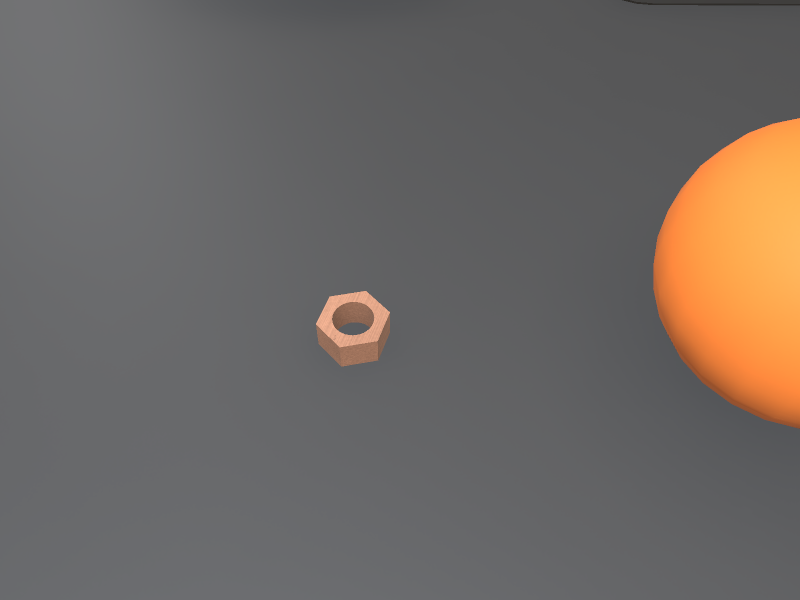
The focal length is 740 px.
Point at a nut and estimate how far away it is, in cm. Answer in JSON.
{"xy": [352, 313], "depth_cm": 22.9}
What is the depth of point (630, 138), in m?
0.289
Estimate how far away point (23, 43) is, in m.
0.328
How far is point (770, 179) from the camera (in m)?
0.172
